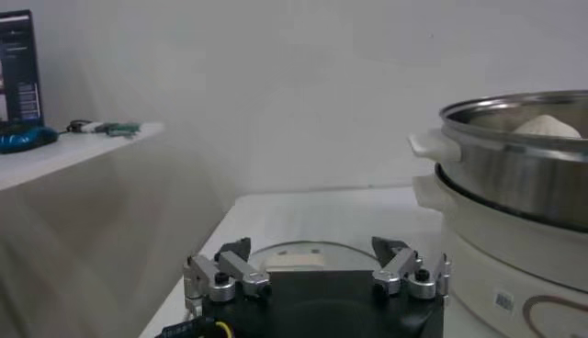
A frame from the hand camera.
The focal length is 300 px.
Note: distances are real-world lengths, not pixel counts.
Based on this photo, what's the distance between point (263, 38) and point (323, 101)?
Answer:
Straight line: 7.4 inches.
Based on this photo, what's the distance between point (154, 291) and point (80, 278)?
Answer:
Straight line: 9.5 inches.
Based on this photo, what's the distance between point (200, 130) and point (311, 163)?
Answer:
Straight line: 11.0 inches.
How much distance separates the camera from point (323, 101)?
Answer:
It's roughly 26.5 inches from the lens.
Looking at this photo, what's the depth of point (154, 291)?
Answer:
Roughly 35.9 inches from the viewpoint.
